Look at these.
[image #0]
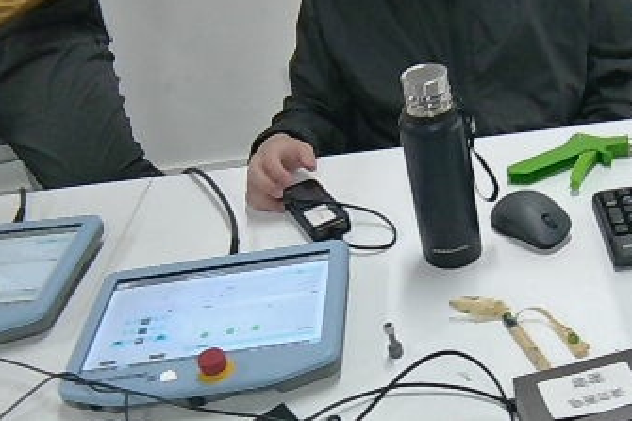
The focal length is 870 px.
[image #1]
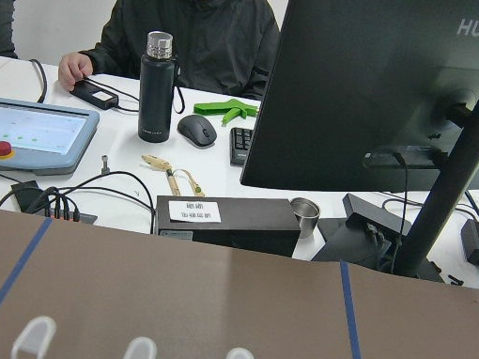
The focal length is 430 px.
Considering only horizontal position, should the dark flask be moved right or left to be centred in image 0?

left

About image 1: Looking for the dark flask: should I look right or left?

left

